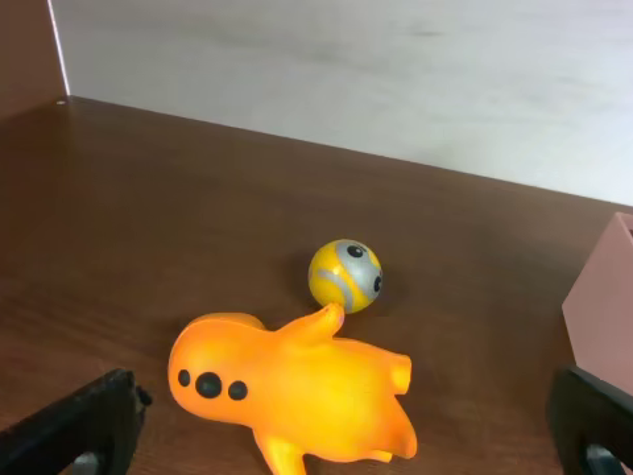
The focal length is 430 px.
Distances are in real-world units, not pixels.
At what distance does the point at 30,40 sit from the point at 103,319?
50.6cm

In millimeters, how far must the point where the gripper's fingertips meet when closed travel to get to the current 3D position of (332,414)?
137

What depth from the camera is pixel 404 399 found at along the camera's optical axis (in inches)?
11.22

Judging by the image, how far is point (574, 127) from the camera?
1.729 feet

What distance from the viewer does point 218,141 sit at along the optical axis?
605 millimetres

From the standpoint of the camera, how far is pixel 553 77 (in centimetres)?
50.3

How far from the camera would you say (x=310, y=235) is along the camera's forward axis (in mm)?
435

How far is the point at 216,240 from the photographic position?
0.415 m

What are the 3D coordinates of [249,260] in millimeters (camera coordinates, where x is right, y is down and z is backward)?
(-59, 21, -394)

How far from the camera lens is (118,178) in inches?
19.50

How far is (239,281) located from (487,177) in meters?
0.400

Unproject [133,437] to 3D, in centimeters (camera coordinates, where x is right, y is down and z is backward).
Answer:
(-4.0, 4.4, -9.7)

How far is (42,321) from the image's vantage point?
317 mm

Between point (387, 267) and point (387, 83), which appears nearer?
point (387, 267)

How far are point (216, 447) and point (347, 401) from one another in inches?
3.43

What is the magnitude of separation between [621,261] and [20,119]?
0.711 meters

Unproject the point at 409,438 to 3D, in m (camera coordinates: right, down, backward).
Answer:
(0.044, 0.094, -0.197)

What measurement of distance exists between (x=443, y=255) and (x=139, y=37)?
52.0 centimetres

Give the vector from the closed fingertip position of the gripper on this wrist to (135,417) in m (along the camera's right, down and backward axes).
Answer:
(-0.046, 0.006, -0.002)

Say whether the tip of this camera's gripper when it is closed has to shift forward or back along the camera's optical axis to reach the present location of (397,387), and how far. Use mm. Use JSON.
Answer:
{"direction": "forward", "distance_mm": 139}

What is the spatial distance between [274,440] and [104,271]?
0.221m

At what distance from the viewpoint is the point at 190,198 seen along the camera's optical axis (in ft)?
1.558

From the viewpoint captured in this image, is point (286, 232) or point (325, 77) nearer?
point (286, 232)

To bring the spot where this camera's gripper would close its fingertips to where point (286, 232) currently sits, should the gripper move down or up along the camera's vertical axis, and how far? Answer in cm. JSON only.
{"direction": "up", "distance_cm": 3.9}

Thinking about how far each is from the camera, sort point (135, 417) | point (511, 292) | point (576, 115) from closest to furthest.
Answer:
point (135, 417) < point (511, 292) < point (576, 115)

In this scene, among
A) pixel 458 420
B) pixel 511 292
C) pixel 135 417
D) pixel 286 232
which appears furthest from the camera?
pixel 286 232

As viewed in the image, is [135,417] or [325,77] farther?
[325,77]
